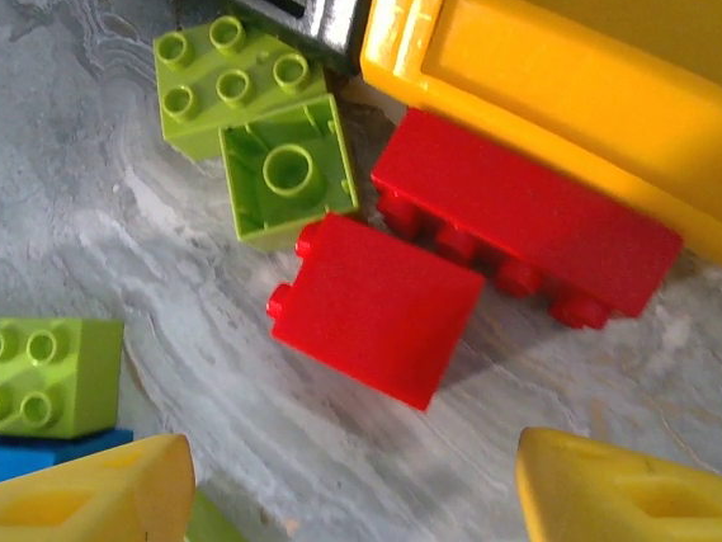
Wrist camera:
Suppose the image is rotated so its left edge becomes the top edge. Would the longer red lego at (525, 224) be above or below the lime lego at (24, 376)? below
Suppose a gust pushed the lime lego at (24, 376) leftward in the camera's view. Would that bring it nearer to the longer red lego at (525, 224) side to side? no
